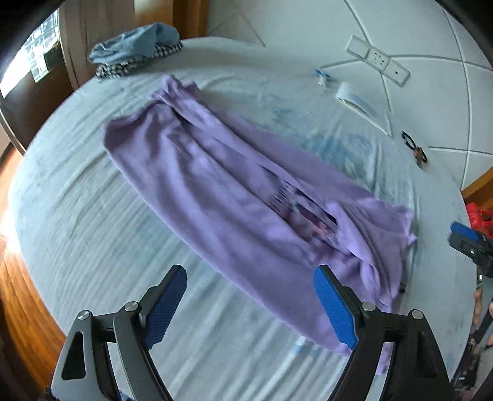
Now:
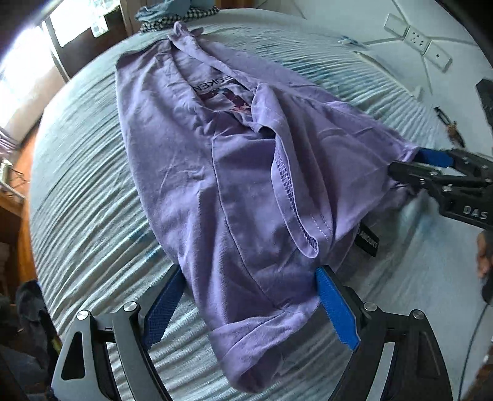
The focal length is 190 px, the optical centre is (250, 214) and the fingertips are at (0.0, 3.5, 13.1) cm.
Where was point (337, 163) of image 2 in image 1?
[388, 262]
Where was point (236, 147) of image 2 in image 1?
[343, 273]
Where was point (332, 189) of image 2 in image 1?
[388, 277]
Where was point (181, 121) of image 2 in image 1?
[284, 253]
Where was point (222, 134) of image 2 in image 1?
[323, 260]
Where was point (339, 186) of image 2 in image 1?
[389, 273]
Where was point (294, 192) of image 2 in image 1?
[378, 290]
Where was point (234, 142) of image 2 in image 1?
[339, 269]
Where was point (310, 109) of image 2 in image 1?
[364, 219]
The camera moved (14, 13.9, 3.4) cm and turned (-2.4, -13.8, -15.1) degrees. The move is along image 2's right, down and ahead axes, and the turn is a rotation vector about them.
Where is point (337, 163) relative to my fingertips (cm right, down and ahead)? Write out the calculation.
Match in image 1: (388, 262)
Lens distortion: too large to triangulate
Estimated depth: about 12.4 cm
Right of the camera: about 6.3 cm
Down from the camera: about -3.7 cm
From the fingertips = (right, down, depth) - fingertips = (6.3, -3.7, 12.4) - (0.0, 3.5, 13.1) = (6.3, -7.2, -0.7) cm
Would closing now pinch that exact spot? no
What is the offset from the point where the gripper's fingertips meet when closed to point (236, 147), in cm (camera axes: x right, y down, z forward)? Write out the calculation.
Match in image 1: (343, 273)
Lens distortion: too large to triangulate
Estimated depth: about 13.3 cm
Right of the camera: about -1.0 cm
Down from the camera: about -4.9 cm
From the fingertips = (right, down, depth) - fingertips = (-1.0, -4.9, 13.3) - (0.0, 3.5, 13.1) = (-1.0, -8.4, 0.2) cm
Would closing now pinch that exact spot? no
